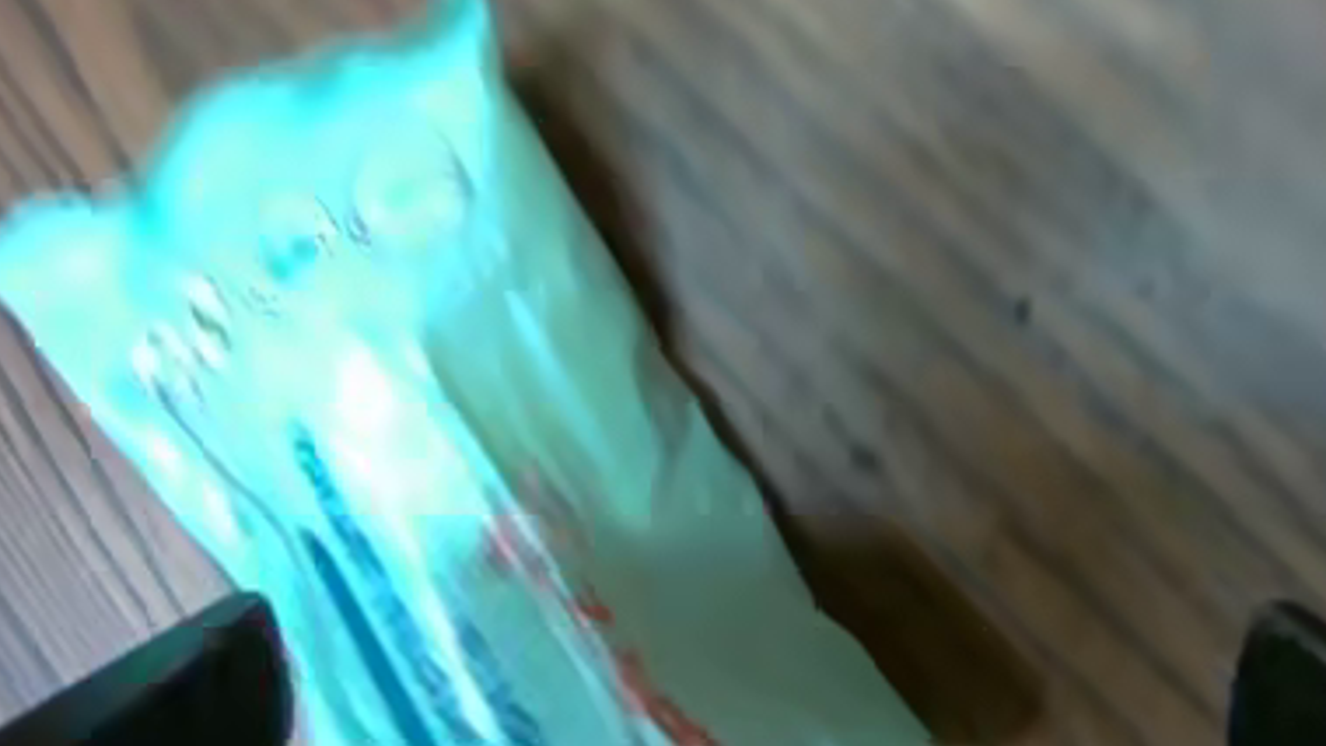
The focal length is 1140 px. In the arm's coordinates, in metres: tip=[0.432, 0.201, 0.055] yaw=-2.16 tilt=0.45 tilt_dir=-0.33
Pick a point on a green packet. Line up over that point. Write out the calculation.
Green packet: pixel (330, 320)
Spot straight below the gripper: (808, 506)
Gap right in the image ≈ -0.051 m
Gap up in the image ≈ 0.026 m
Image right, in the arm's axes = (cos(yaw), sin(yaw)) = (cos(-2.16), sin(-2.16)) = (-0.556, -0.831)
Image up, in the arm's axes = (-sin(yaw), cos(yaw)) = (0.831, -0.556)
Move = gap right · image right + gap up · image up = -0.051 · (-0.556, -0.831) + 0.026 · (0.831, -0.556) = (0.050, 0.028) m
New position = tip + move = (0.432, 0.201) + (0.050, 0.028) = (0.482, 0.229) m
Length of the move = √(0.050² + 0.028²) = 0.057 m
Lined up before moving (within 0.02 m)? 0.057 ≥ 0.02, so no
